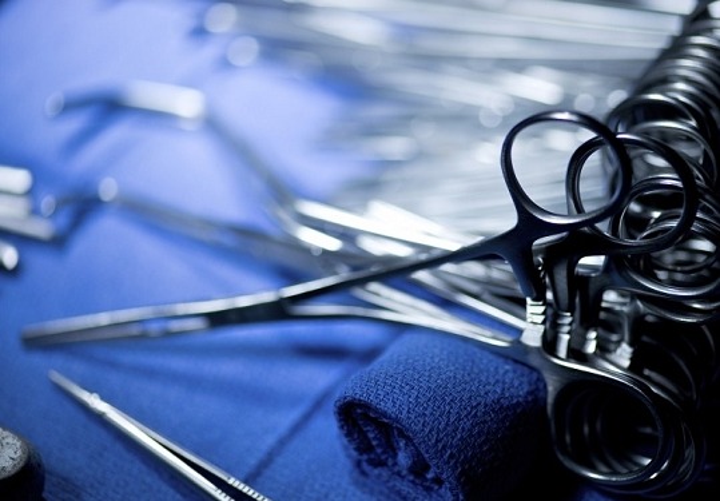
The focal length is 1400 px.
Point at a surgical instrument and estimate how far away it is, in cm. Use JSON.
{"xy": [532, 283], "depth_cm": 35.1}
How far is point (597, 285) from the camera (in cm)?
35.0
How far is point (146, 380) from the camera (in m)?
0.43
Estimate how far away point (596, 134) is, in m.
0.32
